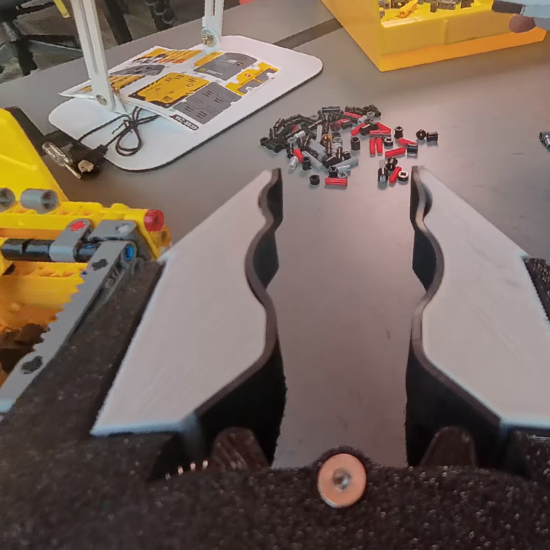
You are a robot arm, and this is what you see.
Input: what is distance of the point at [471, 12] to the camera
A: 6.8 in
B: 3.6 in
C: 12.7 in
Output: C
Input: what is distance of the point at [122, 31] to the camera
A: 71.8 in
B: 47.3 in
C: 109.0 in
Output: A
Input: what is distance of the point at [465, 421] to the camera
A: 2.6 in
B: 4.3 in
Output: A
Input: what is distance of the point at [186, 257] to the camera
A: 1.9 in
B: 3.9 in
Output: B
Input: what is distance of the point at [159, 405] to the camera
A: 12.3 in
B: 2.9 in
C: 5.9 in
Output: B
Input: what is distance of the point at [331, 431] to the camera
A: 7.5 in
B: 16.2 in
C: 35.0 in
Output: A
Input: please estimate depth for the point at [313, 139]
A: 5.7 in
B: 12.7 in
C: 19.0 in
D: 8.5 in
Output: B
